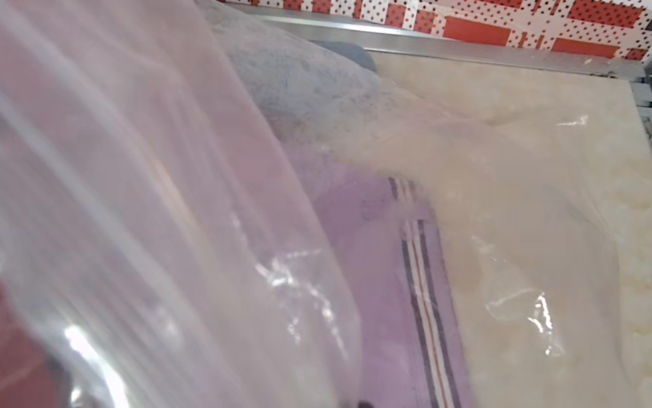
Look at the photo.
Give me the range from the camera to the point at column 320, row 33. 51.7 cm
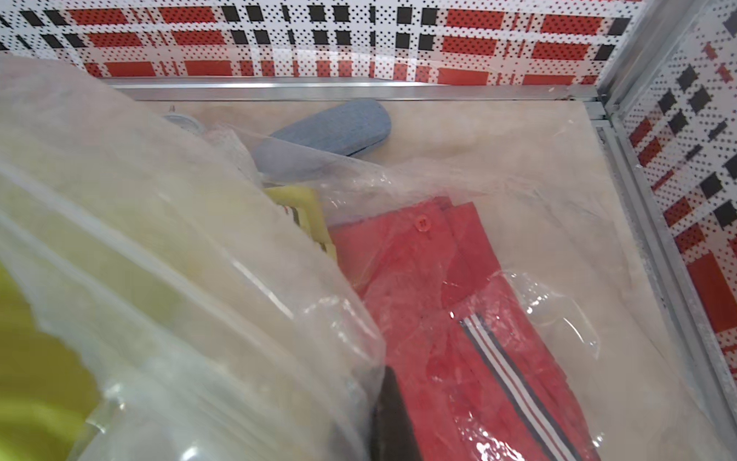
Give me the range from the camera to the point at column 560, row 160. 44.2 cm
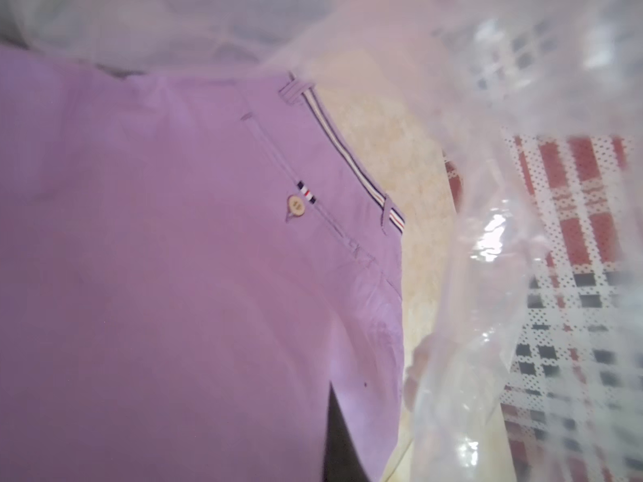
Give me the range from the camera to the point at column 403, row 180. 38.1 cm
